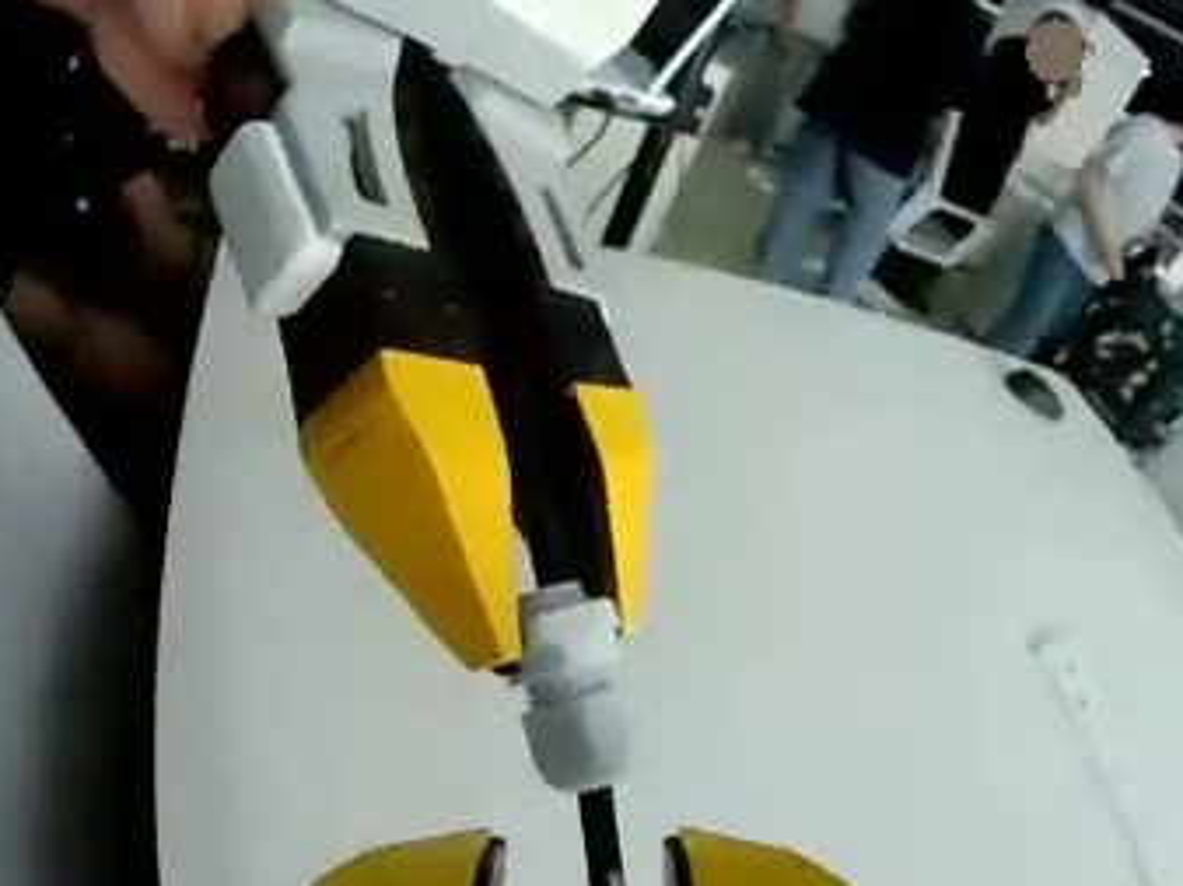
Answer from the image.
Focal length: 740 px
Q1. Tell me the width of the gland in the real world. I need it in inches.
A1. Approx. 0.6 inches

Q2. Depth to the gland, please. I need it in inches.
A2. Approx. 4.2 inches

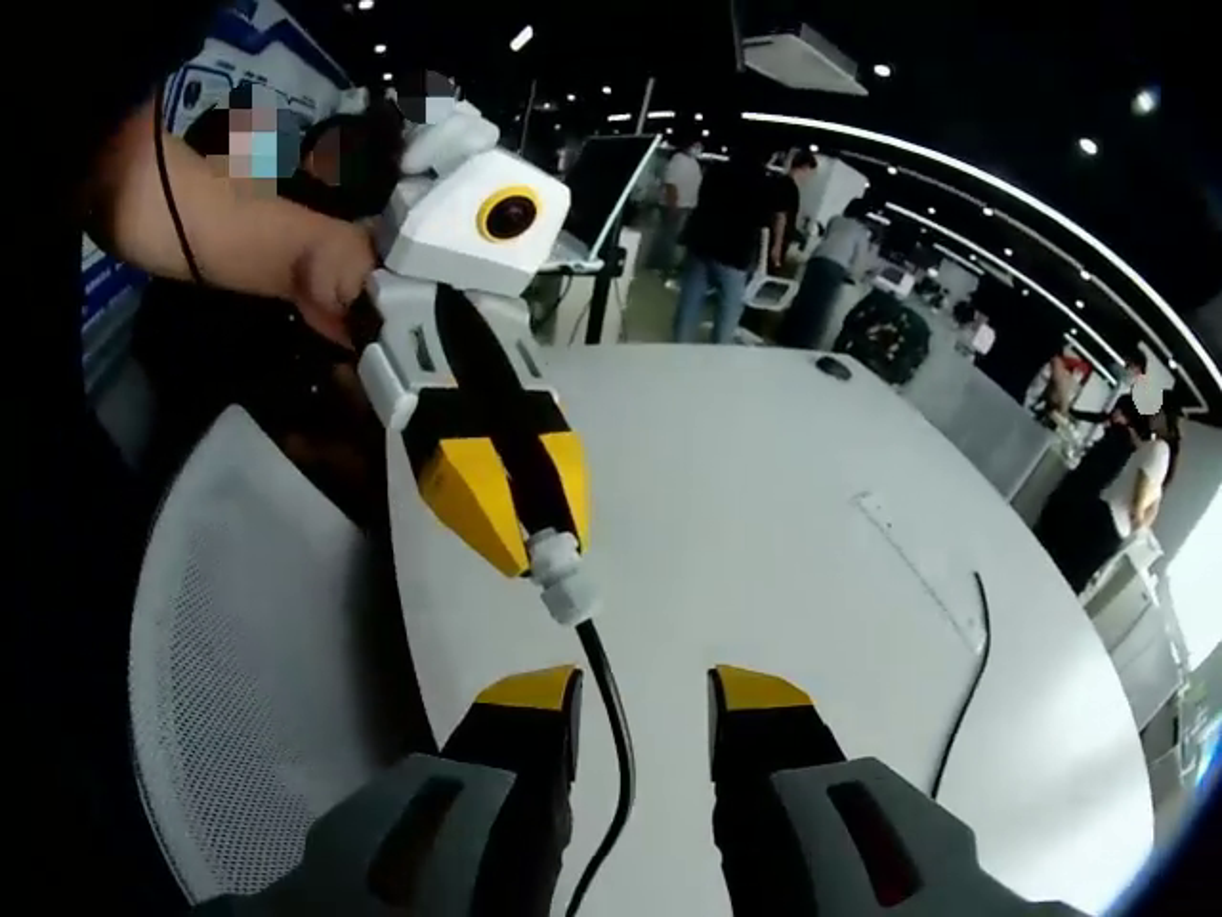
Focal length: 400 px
Q3. Depth to the gland, please. I need it in inches.
A3. Approx. 4.9 inches

